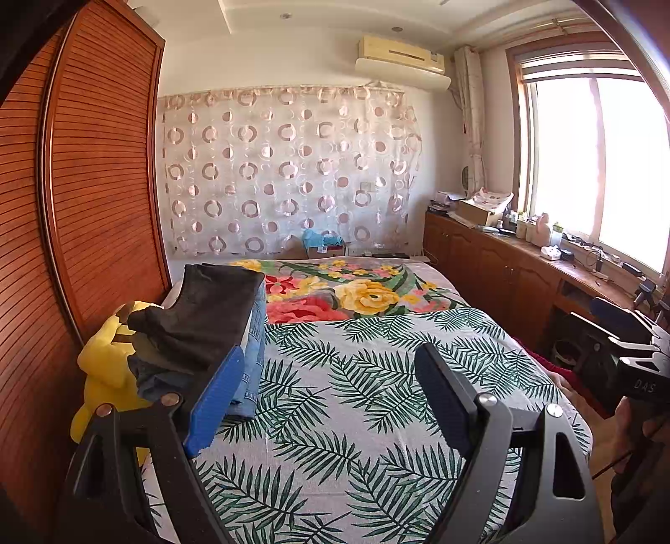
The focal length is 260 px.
Input: What depth does the camera see pixel column 164, row 227 at (cm)? Just the number.
Output: 190.3
Input: Can you see the bed? True or false?
Output: True.
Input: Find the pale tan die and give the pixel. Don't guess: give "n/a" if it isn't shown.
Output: n/a
